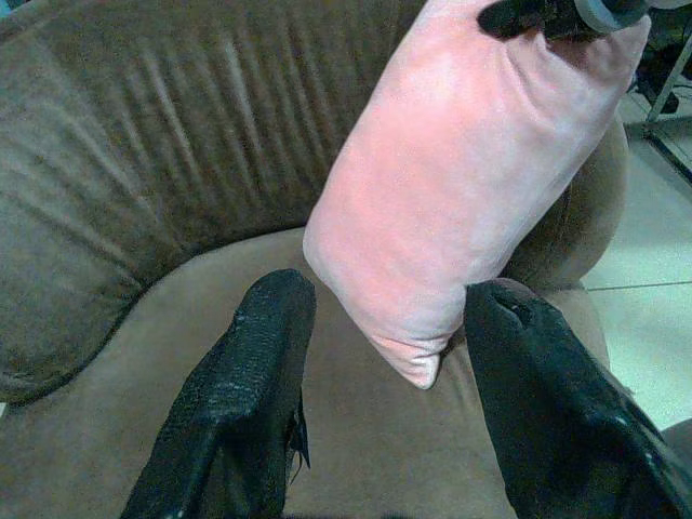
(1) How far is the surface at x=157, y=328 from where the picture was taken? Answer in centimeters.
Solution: 59.9 centimeters or so.
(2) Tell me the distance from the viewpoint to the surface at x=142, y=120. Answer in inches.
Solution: 22.5 inches from the camera.
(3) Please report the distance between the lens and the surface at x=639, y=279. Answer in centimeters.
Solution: 101.6 centimeters from the camera.
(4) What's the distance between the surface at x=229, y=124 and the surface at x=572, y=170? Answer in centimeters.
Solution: Just about 43.0 centimeters.
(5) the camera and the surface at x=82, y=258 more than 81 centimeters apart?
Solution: Nope.
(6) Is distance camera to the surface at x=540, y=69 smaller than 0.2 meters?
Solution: Nope.
